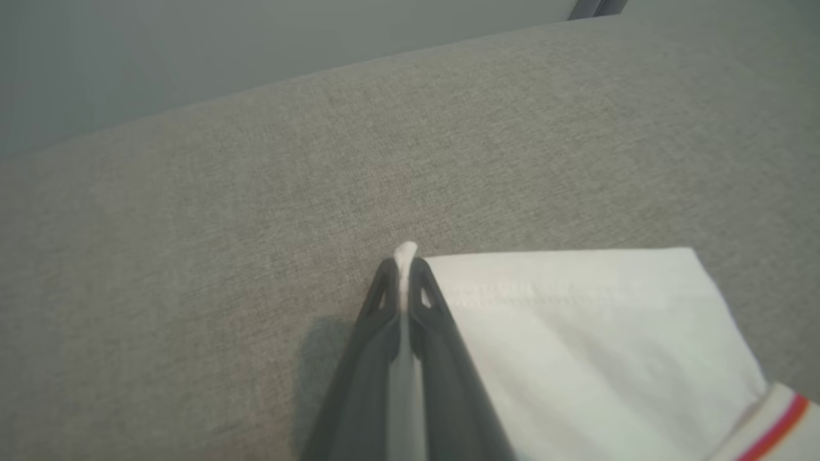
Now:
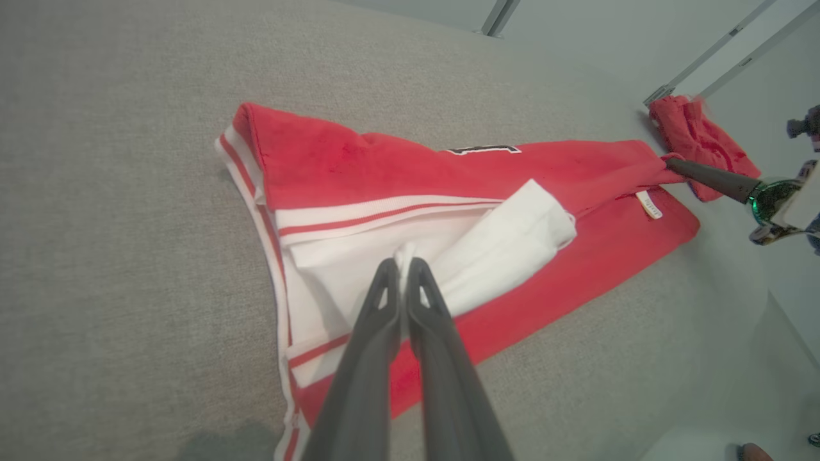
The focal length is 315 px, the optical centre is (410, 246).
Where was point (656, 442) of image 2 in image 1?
out of view
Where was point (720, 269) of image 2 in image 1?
out of view
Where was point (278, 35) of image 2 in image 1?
[211, 374]
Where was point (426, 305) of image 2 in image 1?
on the gripper
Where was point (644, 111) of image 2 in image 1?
out of view
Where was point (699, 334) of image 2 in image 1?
out of view
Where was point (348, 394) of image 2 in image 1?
on the gripper
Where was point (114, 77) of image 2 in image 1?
out of view
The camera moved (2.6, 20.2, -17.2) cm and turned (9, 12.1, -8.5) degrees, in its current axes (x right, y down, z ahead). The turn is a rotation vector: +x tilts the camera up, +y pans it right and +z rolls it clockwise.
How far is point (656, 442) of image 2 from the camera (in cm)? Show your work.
In image 1: out of view, so can't triangulate
Estimated depth ≈ 21.5 cm
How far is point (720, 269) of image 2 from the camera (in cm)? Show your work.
In image 1: out of view, so can't triangulate
Estimated depth ≈ 36.0 cm
